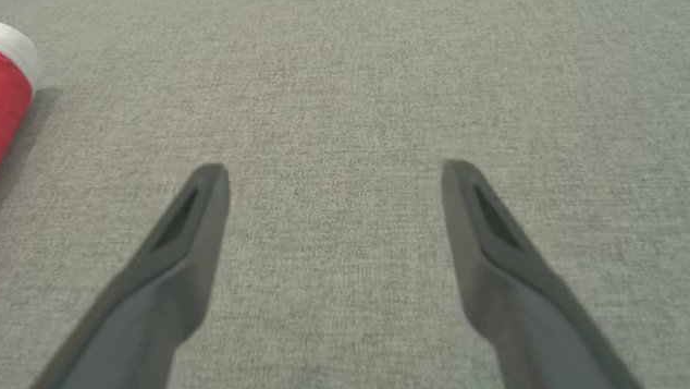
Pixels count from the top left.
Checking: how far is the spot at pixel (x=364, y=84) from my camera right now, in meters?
about 0.232 m

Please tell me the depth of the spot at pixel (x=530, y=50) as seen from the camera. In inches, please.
about 9.4 in

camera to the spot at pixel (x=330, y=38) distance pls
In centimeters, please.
about 26.1 cm

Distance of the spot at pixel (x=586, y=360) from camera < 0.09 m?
yes

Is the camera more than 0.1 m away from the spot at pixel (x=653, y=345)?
yes

